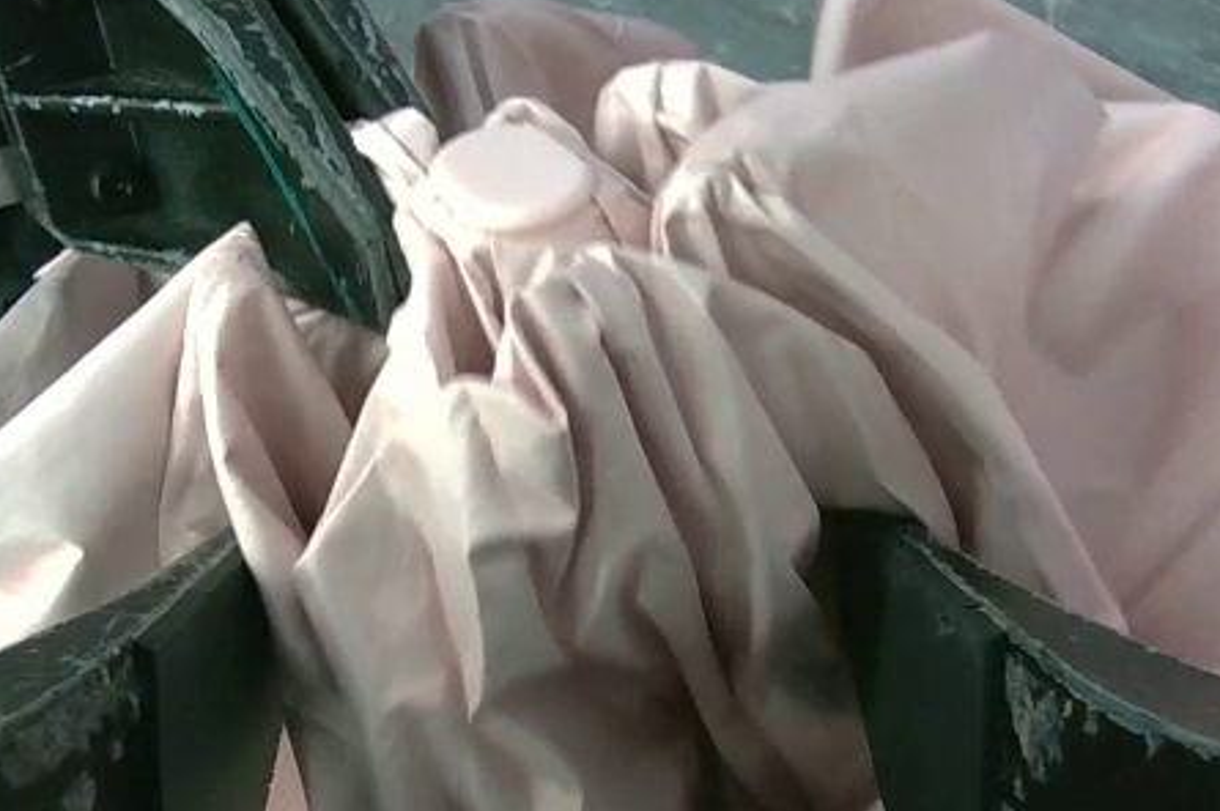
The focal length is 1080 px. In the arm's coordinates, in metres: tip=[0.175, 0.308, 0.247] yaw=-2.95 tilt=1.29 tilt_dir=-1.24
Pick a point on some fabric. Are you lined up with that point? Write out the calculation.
Fabric: pixel (610, 434)
Going straight down, the gripper lands at: (569, 525)
Error right in the image ≈ 0.021 m
Error up in the image ≈ 0.001 m
Image right, in the arm's axes = (cos(yaw), sin(yaw)) = (cos(-2.95), sin(-2.95)) = (-0.982, -0.190)
Image up, in the arm's axes = (-sin(yaw), cos(yaw)) = (0.190, -0.982)
Move = error right × image right + error up × image up = 0.021 × (-0.982, -0.190) + 0.001 × (0.190, -0.982) = (-0.020, -0.005) m
New position = tip + move = (0.175, 0.308) + (-0.020, -0.005) = (0.155, 0.303) m
Length of the move = √((-0.020)² + (-0.005)²) = 0.021 m
Lined up (within 0.02 m)? 0.021 ≥ 0.02, so no
